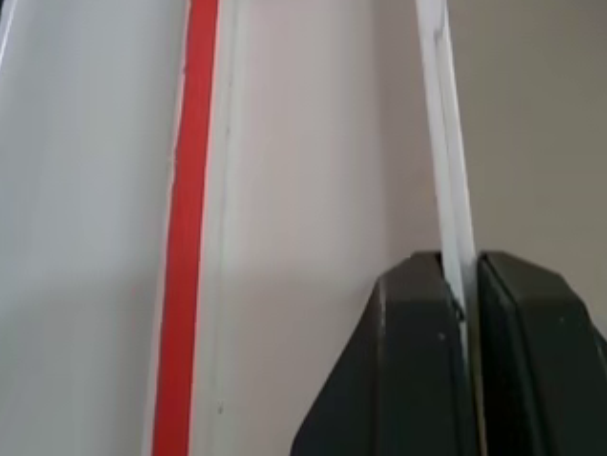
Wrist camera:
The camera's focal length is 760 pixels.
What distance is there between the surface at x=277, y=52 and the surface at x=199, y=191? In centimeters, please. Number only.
3.2
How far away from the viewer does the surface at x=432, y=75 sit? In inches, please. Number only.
4.2
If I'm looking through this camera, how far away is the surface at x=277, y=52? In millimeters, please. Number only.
136
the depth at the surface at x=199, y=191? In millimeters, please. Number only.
122
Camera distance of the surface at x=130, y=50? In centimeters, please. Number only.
14.4
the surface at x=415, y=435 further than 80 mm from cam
No.
